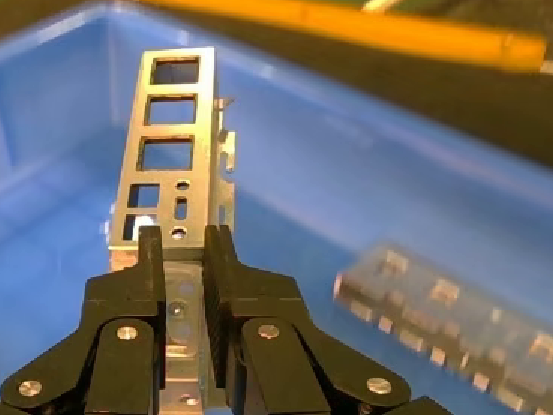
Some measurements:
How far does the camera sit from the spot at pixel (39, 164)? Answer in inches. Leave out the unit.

13.9

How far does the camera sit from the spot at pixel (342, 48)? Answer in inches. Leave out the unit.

22.3

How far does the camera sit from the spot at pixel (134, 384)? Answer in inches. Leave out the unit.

4.0

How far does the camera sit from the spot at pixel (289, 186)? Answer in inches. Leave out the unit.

13.2

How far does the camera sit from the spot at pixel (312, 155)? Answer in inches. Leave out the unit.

12.6

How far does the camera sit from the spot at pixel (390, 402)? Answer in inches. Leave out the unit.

4.3

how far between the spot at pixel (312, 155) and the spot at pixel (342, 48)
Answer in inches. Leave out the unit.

10.6

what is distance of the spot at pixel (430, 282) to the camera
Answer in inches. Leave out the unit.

11.7

